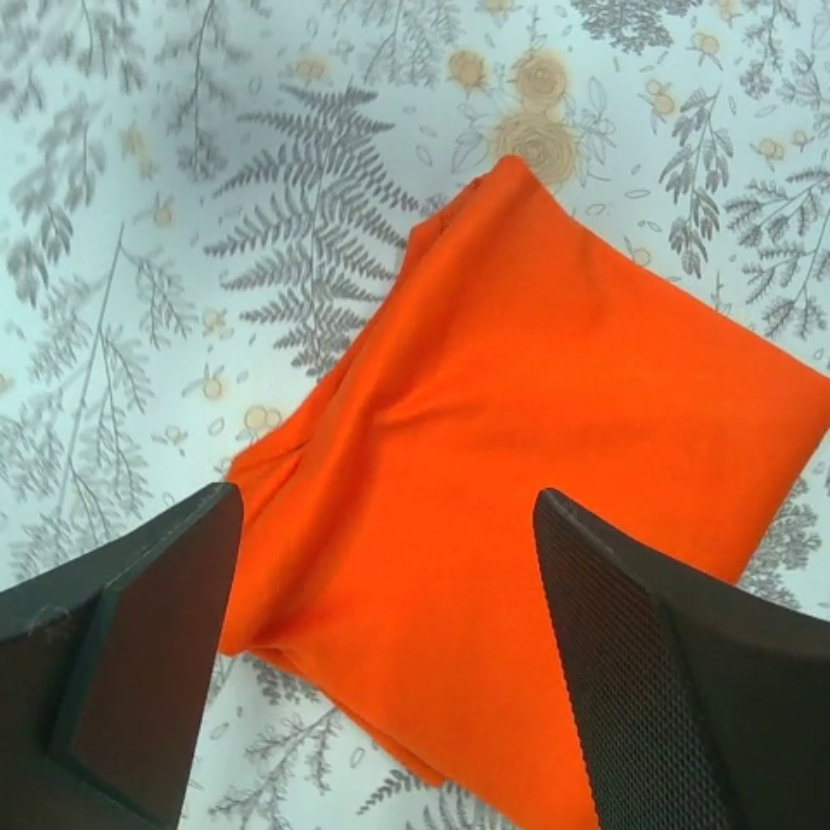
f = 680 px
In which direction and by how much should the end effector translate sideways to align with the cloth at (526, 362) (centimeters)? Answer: 5.9 cm to the right
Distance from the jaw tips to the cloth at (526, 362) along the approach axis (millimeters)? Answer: around 121 mm
